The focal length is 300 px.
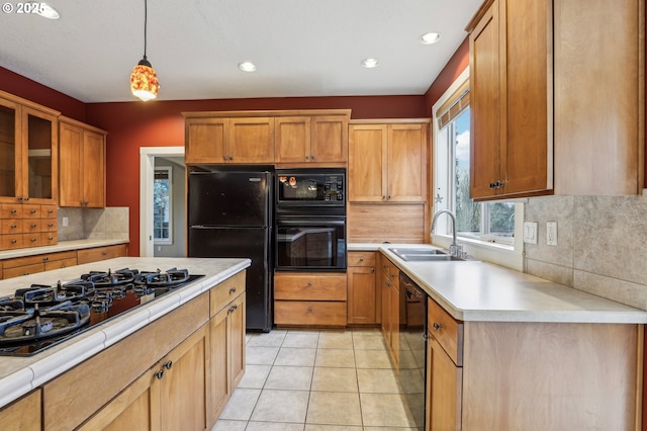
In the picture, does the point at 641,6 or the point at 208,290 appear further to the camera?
the point at 208,290

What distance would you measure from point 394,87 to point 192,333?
10.5ft

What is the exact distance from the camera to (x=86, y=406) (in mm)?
764

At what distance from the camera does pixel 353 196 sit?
11.0 ft

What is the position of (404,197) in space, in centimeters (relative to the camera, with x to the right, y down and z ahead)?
(90, -20, 331)

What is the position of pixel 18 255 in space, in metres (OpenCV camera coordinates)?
(-2.62, 0.34, 2.58)

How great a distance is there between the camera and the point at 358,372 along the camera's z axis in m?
2.30

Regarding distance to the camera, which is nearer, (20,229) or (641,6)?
(641,6)

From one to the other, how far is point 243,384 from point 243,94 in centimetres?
310

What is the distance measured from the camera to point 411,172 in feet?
10.9

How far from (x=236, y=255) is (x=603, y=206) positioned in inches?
109

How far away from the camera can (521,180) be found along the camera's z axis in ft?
3.99

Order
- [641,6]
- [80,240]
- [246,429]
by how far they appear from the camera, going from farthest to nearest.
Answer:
1. [80,240]
2. [246,429]
3. [641,6]

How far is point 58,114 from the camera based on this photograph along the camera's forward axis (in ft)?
10.4

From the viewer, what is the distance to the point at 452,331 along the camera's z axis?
1.14 m

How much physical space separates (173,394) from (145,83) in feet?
5.01

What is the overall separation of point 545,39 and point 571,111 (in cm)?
28

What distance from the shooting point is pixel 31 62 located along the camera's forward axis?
2869 millimetres

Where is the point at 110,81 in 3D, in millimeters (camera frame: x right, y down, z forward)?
(-2339, -1472, 3303)

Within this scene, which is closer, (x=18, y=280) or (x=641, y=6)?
(x=641, y=6)

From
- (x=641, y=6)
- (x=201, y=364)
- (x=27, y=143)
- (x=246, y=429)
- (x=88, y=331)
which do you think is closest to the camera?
(x=88, y=331)

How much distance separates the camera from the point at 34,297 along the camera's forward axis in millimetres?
1103

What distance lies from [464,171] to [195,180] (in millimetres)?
2659
